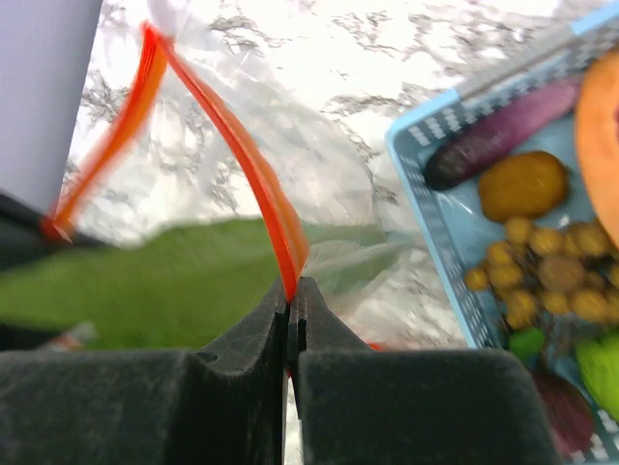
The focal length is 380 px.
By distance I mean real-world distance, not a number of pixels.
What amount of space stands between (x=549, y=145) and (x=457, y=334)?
0.193 meters

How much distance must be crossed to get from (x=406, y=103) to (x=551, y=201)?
0.549 feet

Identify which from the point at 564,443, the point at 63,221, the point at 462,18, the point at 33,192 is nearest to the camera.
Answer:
the point at 63,221

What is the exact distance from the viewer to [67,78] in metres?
0.618

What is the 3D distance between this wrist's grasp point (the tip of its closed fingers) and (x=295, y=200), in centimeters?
30.0

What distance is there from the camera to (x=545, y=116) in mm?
308

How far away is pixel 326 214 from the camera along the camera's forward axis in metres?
0.426

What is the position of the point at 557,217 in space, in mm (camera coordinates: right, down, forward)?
(214, -15, 327)

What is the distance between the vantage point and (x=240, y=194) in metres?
0.482

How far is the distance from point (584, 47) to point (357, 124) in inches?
8.00

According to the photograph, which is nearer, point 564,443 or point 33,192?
point 564,443

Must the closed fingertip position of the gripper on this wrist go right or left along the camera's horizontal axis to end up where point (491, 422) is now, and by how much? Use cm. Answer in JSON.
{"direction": "right", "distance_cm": 2.1}

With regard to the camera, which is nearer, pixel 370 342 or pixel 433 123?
pixel 433 123

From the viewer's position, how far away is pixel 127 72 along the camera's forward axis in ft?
1.853

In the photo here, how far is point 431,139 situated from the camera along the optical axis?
1.163ft

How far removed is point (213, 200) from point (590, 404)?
0.442m

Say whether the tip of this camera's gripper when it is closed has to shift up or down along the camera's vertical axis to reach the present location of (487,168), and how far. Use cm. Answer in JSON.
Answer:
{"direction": "up", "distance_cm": 7.6}

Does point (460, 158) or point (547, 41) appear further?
point (460, 158)

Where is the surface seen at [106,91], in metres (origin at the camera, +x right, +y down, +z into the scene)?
(-0.318, -0.221, 0.586)

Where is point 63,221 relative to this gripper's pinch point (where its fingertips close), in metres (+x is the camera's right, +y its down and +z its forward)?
(-0.106, -0.024, 0.022)

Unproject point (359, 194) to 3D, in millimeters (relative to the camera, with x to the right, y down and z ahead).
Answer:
(52, -43, 410)

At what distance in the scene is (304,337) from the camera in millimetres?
86

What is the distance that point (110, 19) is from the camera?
1.891 feet

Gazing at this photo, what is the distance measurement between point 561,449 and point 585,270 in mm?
124

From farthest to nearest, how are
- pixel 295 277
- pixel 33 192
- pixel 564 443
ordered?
pixel 33 192, pixel 564 443, pixel 295 277

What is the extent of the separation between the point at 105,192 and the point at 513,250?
0.574m

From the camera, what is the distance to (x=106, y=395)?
32 millimetres
